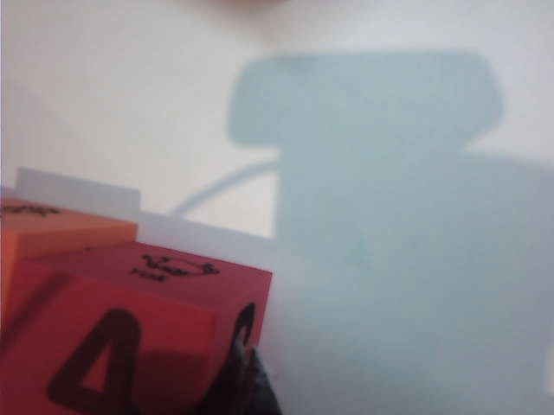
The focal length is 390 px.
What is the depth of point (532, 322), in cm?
11.2
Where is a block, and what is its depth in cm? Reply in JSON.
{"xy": [124, 328], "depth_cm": 8.3}
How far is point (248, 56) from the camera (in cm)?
13.1
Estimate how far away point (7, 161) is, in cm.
15.3
